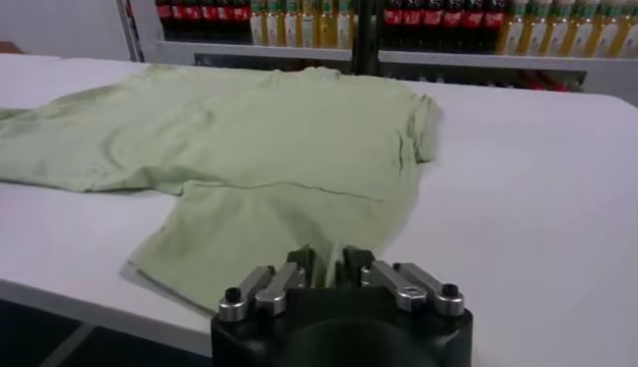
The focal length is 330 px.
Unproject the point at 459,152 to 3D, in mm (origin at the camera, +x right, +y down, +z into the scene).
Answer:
(161, -42, 389)

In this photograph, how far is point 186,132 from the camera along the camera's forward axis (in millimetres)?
391

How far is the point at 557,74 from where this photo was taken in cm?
137.8

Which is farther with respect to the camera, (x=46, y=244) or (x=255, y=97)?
(x=255, y=97)

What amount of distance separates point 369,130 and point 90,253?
0.32 metres

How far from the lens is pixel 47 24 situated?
7.129ft

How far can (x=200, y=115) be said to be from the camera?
433 mm

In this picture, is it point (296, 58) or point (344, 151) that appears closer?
point (344, 151)

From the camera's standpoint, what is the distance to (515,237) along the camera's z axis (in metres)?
0.27

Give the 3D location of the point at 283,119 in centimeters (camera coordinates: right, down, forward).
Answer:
(-5.2, -9.0, 43.8)

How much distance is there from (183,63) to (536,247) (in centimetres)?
158.7

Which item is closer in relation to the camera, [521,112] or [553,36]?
[521,112]

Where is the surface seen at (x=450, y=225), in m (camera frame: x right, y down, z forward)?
(0.107, 0.032, 0.278)

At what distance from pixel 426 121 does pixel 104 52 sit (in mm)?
2518

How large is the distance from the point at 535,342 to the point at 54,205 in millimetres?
372

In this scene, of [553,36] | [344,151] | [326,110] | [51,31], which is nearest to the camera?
[344,151]

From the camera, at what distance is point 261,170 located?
33.5 centimetres

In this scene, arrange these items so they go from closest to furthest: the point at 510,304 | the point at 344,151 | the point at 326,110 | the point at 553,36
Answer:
1. the point at 510,304
2. the point at 344,151
3. the point at 326,110
4. the point at 553,36

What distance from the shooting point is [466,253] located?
0.25m

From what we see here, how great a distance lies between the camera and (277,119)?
43.7 cm

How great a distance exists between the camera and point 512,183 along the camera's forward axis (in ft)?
1.11

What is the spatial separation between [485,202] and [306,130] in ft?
0.73

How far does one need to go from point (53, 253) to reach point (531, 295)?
0.33 metres
